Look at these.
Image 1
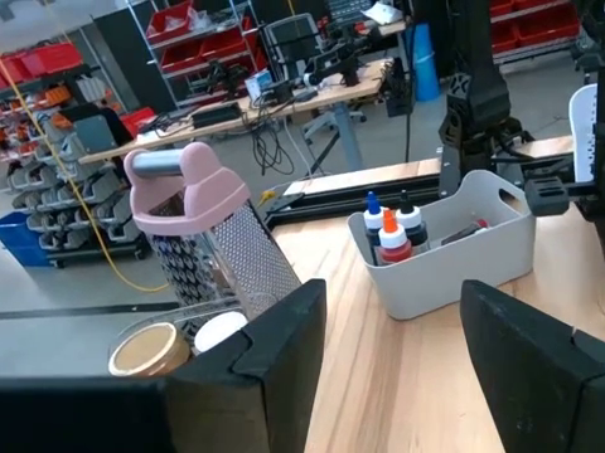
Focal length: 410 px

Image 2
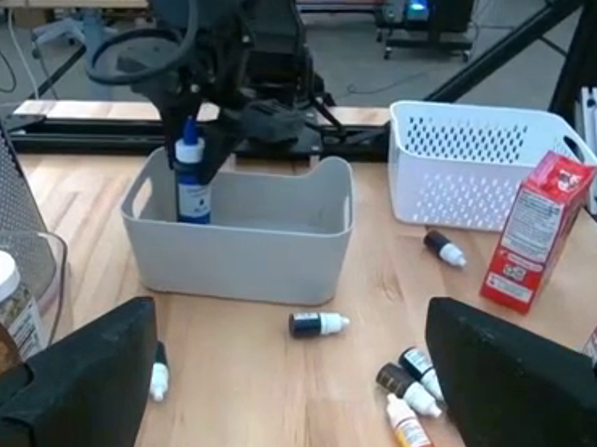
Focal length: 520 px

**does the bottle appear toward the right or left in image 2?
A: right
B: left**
B

